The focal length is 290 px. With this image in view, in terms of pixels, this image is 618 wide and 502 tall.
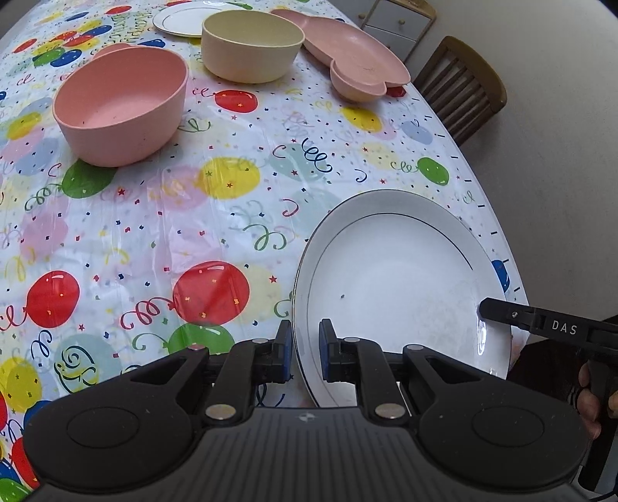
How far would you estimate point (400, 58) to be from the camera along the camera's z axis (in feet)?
3.192

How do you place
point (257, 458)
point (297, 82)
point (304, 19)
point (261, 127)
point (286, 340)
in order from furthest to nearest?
point (304, 19) > point (297, 82) > point (261, 127) > point (286, 340) > point (257, 458)

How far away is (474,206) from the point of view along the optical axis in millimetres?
302

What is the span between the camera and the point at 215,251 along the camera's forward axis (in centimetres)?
18.5

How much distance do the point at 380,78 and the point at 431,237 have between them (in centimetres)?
26.9

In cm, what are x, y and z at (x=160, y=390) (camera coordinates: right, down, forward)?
(-3.7, 3.4, 6.2)

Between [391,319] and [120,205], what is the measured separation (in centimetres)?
20.8

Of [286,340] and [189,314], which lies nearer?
[286,340]

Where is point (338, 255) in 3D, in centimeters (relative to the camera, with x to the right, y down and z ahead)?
(2.1, -0.1, 18.6)

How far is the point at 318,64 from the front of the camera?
32.1cm

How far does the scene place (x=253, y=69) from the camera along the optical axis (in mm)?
236

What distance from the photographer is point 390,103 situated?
33.1cm

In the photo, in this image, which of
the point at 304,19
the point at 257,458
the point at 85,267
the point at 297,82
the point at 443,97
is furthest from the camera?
the point at 443,97

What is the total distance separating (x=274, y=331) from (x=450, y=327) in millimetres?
136

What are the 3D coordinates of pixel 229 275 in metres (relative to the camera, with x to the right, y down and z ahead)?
(-0.049, 0.012, 0.181)

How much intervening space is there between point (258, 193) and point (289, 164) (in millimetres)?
43

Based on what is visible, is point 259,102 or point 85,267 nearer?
point 85,267

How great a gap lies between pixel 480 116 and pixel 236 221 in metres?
0.861

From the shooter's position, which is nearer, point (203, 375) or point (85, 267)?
point (203, 375)

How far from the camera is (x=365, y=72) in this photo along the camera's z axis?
0.345 metres

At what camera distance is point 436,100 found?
91.8 centimetres

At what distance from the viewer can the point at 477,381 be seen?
0.064 metres

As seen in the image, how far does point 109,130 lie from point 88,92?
9.0cm
